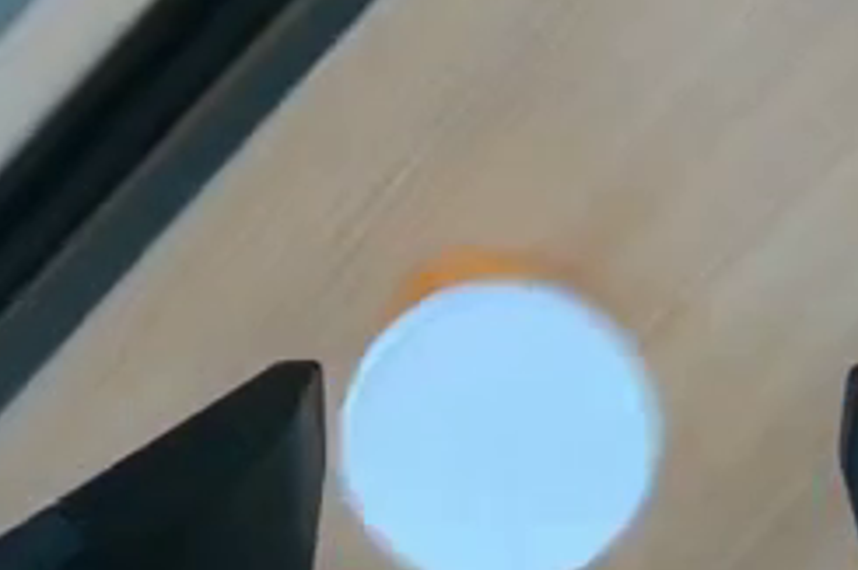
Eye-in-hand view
Q: What's the grasp width for the white cap?
A: I'd estimate 4.6 centimeters.
Q: How far away from the viewer does the white cap sit?
A: Somewhere near 16.3 centimeters.
